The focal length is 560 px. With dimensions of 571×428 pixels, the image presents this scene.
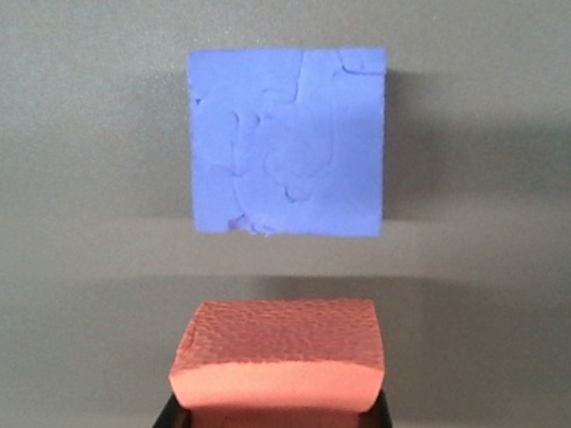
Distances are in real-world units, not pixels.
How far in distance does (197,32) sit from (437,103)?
10.2cm

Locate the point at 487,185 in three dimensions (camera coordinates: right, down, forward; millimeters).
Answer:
(84, -12, 229)

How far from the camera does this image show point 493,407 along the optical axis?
0.246 meters

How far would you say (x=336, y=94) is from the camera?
0.569 feet

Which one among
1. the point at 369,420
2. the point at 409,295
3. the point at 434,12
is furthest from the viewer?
the point at 409,295

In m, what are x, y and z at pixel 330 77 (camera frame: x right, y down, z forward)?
(0.014, -0.042, 0.173)

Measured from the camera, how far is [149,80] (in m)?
0.238

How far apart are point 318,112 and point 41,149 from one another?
138mm

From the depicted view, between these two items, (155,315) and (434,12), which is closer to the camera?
(434,12)

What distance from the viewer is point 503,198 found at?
229 mm

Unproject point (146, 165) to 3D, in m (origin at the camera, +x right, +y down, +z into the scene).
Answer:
(-0.059, -0.021, 0.245)

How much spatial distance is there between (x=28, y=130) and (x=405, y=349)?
191 millimetres

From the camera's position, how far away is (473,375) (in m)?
0.244

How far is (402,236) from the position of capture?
0.237 meters

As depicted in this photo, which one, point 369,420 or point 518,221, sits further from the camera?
point 518,221

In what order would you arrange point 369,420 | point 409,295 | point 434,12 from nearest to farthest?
point 369,420 → point 434,12 → point 409,295

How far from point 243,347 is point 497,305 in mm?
135

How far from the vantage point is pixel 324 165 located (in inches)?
7.00

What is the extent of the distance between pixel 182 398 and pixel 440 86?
155mm

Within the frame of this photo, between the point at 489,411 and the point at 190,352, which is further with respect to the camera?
the point at 489,411

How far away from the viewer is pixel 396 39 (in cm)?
22.3

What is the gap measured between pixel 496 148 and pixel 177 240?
14.1cm

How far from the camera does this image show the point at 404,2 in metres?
0.220
